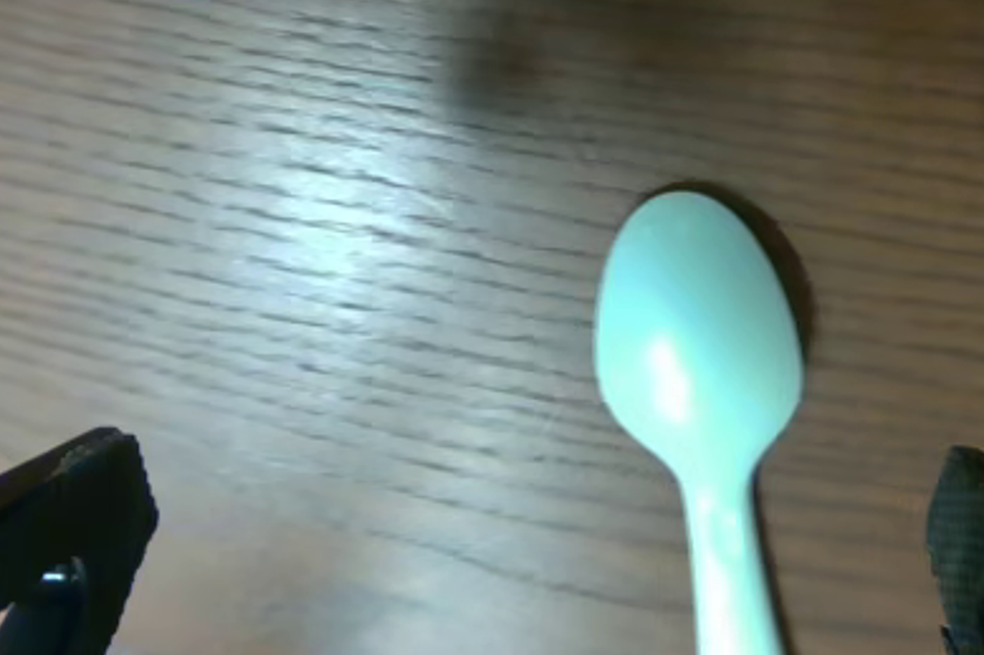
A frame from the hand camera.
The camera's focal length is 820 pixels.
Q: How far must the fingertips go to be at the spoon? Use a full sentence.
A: Measured from the fingertips, the spoon is 50mm away.
